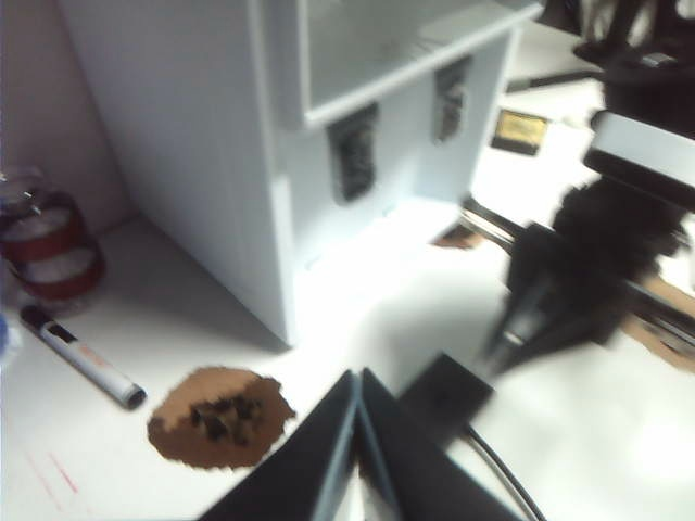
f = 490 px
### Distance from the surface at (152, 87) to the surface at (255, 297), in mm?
about 167 mm

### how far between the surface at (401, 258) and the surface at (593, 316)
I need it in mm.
about 221 mm

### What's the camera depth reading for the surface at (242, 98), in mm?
about 241 mm

